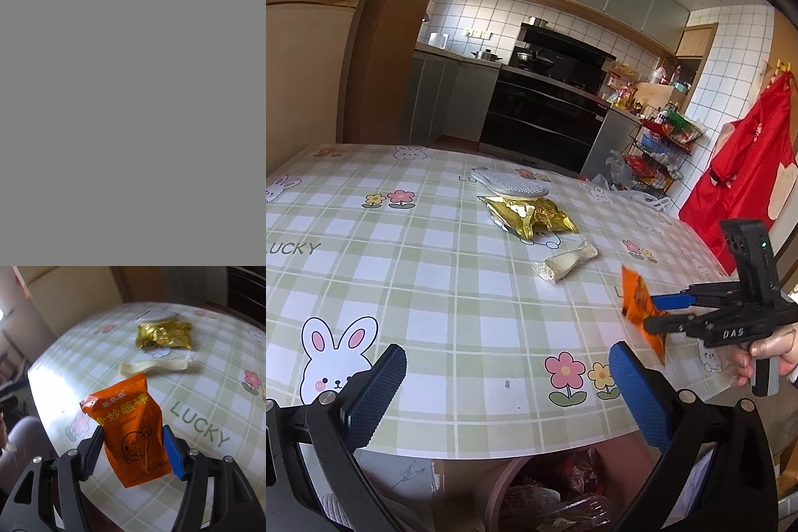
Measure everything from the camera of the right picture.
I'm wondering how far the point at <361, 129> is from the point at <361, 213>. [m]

Estimated: 0.53 m.

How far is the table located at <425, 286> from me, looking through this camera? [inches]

Roughly 9 in.

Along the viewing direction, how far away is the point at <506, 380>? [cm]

About 19 cm from the camera.

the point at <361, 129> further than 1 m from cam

No

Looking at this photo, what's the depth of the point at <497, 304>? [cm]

Around 25 cm.

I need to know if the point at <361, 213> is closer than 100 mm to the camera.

No

